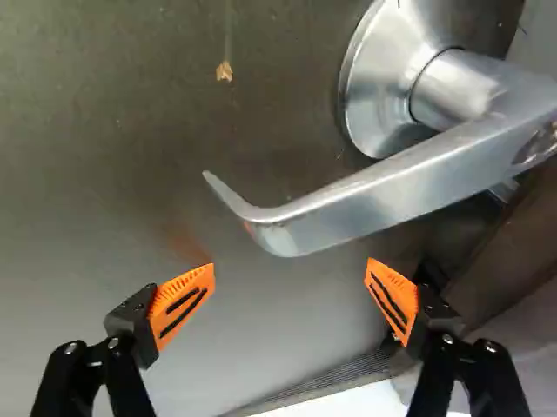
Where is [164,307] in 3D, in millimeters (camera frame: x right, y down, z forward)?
(-71, 53, 121)

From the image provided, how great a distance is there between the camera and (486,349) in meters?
0.096

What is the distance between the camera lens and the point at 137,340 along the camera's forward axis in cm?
10.2

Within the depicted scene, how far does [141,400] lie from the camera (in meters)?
0.079

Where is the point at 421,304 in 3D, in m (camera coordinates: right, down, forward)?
(0.080, 0.051, 0.121)

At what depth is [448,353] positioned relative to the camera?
0.096 m

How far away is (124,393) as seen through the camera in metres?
0.079

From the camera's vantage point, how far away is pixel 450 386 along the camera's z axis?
0.083 meters

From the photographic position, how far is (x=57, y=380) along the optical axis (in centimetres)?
8.2

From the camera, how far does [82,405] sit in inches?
3.18

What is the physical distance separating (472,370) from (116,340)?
0.578 ft

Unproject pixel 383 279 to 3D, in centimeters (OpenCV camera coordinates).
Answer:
(7.1, 4.5, 15.1)

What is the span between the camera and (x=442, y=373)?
3.44 inches
